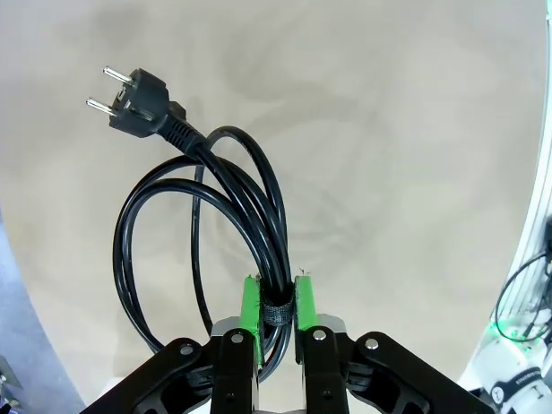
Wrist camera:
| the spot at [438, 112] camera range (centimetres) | 25.6 |
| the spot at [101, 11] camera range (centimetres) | 21.3 |
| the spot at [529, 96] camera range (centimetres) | 24.7 |
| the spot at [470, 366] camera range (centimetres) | 58.3 |
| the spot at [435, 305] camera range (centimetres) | 33.4 |
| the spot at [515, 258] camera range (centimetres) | 49.4 |
